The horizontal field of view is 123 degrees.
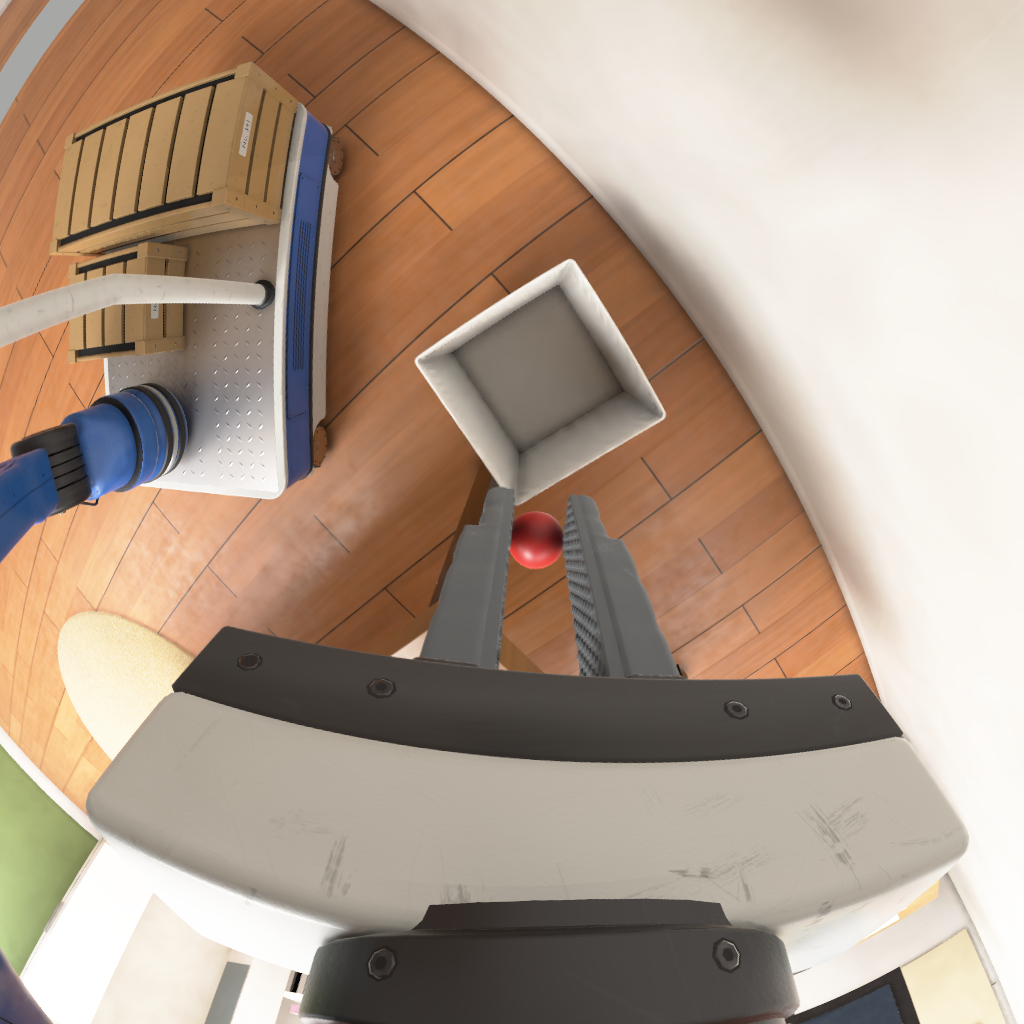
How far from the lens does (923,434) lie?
1.381ft

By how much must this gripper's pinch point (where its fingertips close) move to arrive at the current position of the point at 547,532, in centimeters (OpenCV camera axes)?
(0.3, 0.7, -0.5)

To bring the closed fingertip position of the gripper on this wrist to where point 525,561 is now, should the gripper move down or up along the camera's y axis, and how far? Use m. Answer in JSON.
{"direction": "down", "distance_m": 0.019}

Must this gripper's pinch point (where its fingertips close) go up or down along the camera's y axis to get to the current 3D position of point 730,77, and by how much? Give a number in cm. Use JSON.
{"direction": "up", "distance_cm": 41.5}

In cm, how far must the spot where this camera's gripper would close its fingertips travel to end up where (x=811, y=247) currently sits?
48.3

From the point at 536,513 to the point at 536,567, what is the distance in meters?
0.024

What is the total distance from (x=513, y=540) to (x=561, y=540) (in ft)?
0.069

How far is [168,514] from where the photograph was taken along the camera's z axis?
4.043 ft

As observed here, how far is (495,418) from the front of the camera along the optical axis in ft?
3.589

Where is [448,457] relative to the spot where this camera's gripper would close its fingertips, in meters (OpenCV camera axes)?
(-0.166, -0.134, 0.934)

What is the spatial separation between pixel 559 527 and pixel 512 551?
23 mm

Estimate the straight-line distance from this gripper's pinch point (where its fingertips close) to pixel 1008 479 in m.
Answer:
0.500

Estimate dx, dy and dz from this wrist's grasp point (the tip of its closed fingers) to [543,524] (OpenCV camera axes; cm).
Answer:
(0.2, 0.3, -0.4)

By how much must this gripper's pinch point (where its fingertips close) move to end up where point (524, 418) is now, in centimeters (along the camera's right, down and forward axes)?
(1.7, -22.0, 88.8)

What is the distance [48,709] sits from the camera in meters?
1.776

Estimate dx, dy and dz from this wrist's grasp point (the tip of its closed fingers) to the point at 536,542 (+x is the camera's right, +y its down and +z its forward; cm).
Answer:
(-0.1, 1.1, -0.6)

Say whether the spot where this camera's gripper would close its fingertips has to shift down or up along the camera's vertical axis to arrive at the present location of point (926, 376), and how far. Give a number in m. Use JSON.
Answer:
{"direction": "up", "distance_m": 0.146}

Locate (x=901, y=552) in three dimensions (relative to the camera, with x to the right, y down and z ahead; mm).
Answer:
(710, 74, 664)

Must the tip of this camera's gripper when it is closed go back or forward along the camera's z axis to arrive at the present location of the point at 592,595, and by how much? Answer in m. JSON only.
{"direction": "back", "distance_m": 0.082}

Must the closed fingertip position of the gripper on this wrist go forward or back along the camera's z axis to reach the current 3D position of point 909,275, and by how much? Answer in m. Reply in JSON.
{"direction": "forward", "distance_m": 0.080}
